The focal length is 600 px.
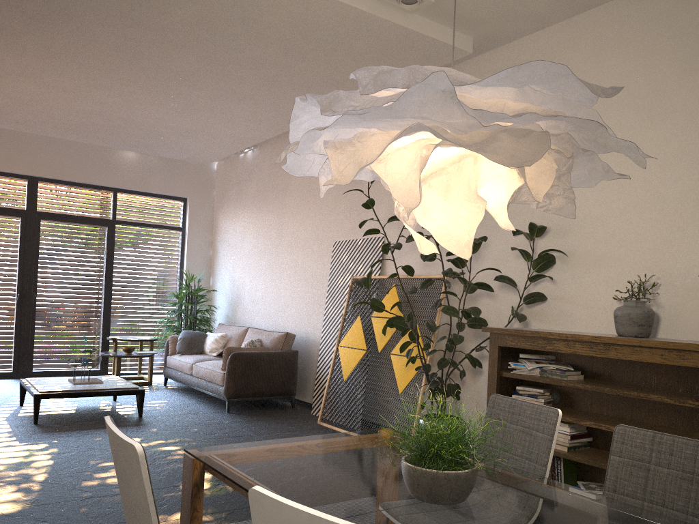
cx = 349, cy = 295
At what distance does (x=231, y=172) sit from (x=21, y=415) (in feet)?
16.3

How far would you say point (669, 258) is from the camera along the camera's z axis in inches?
153

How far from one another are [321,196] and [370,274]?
348 centimetres

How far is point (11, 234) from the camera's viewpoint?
8.62 meters

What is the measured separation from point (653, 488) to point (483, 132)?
1.32 meters

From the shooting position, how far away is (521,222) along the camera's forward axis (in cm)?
489

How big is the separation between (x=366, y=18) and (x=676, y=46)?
2.12m

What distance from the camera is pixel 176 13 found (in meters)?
4.55

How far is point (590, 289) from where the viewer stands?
4.35 meters

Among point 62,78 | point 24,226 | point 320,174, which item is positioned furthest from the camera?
point 24,226

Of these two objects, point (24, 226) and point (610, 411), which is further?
point (24, 226)

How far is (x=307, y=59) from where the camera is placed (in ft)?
17.4

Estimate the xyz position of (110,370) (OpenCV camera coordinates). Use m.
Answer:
(-3.72, 1.17, 9.43)

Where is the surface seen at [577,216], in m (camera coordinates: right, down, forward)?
(1.69, -0.58, 4.46)

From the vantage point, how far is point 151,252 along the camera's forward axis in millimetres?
9755

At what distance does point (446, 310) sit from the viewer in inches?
181

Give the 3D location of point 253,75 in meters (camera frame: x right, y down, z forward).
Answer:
(-0.91, -2.09, 5.74)

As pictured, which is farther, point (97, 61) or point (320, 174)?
point (97, 61)

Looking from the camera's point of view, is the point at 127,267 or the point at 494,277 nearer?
the point at 494,277

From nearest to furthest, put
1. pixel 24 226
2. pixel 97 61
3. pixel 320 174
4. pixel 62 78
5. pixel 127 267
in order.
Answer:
pixel 320 174
pixel 97 61
pixel 62 78
pixel 24 226
pixel 127 267

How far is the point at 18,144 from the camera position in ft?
27.9

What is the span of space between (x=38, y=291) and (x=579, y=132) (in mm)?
8803

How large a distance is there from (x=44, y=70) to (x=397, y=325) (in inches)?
167
